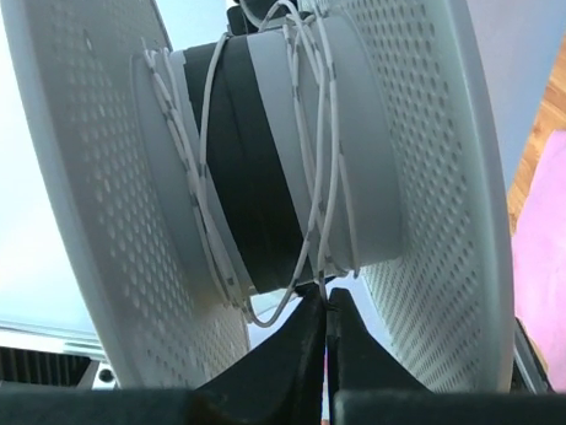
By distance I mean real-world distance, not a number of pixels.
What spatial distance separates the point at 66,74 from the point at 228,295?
0.077 m

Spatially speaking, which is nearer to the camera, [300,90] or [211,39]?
[300,90]

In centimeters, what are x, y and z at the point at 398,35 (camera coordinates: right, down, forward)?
(2.5, -3.8, 11.0)

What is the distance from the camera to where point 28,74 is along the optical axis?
89 millimetres

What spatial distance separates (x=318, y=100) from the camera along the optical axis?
139mm

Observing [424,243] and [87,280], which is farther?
[424,243]

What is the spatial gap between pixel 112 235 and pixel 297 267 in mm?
61

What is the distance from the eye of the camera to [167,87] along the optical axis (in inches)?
5.60

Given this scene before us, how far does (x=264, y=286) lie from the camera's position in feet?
0.514

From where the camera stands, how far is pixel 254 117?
14.3 centimetres

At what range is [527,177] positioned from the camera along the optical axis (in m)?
0.672

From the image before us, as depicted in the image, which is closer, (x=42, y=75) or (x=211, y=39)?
(x=42, y=75)

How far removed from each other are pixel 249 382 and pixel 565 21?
0.741 meters

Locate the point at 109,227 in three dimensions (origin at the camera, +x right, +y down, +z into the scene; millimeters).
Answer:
(-31, 3, 102)

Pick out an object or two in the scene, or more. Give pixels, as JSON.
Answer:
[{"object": "cables", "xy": [319, 172]}]

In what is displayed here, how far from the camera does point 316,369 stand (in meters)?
0.087

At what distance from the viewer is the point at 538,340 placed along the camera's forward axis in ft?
1.750
